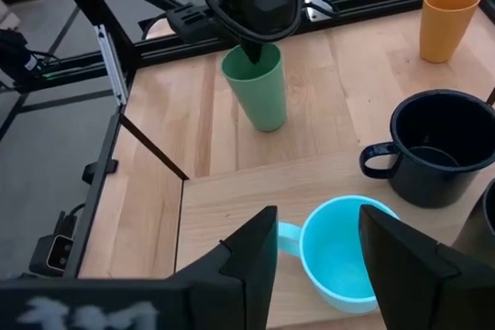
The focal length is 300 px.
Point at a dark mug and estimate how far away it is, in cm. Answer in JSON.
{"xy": [447, 127], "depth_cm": 33.2}
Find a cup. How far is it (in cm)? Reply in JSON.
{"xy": [266, 115], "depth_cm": 45.1}
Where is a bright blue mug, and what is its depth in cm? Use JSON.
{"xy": [323, 243], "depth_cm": 28.1}
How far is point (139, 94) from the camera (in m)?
0.60
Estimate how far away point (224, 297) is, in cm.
4.8
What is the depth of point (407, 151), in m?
0.28
